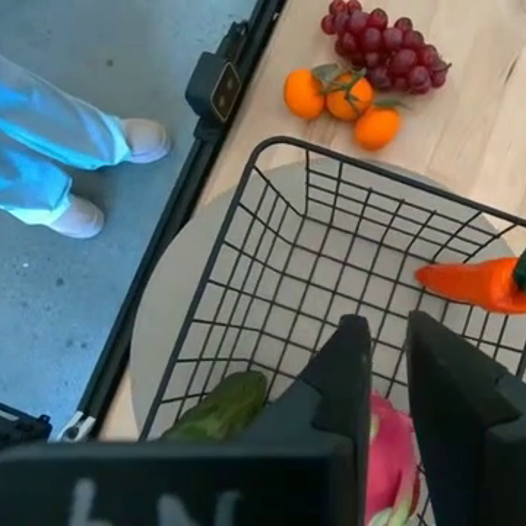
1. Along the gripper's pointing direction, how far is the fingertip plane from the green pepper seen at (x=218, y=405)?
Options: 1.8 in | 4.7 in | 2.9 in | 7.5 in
7.5 in
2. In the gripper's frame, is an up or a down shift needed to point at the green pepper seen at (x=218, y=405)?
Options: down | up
down
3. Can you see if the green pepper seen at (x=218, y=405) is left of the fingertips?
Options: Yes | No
Yes
